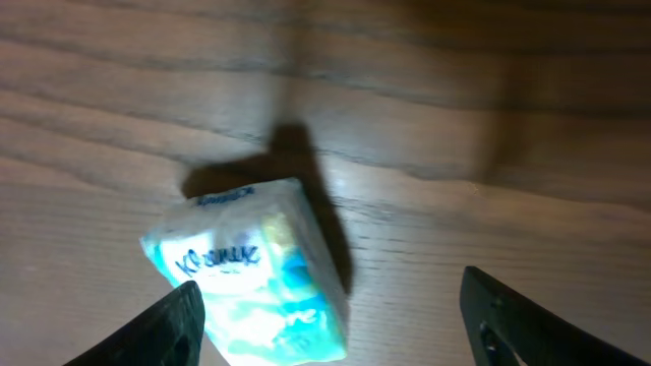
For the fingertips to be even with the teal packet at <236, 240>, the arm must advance 0.012 metres.
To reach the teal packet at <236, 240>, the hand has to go left.
